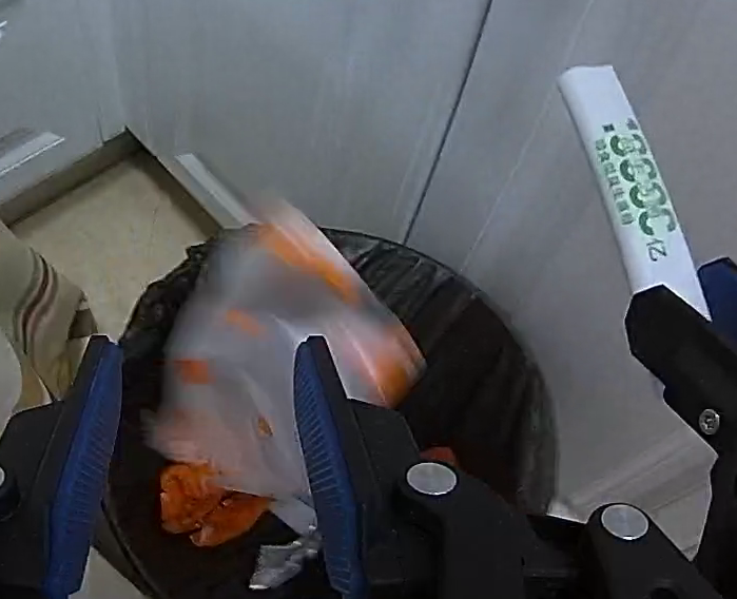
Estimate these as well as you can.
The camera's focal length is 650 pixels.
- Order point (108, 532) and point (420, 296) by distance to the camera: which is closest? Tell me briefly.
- The closer one is point (108, 532).
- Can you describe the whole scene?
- A round bin with a black liner stands on a beige floor beside pale grey panels, with orange and silvery scraps inside it. A blurred see-through wrapper with orange patches is over the bin, in front of black gripper jaws with blue ribbed pads. On the right, another black and blue gripper part holds a white strip with green printing, and a beige striped cloth is at the left edge.
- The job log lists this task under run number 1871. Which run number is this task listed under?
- Run number 1871
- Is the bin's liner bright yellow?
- No, the liner is black.
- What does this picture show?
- A gripper with blue-padded fingers is above a black-lined trash bin as a blurry, translucent wrapper with orange markings drops into it.
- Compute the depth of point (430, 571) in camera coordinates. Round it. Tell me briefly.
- Approximately 7 centimetres.
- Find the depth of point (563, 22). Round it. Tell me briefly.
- Estimated at 29 centimetres.
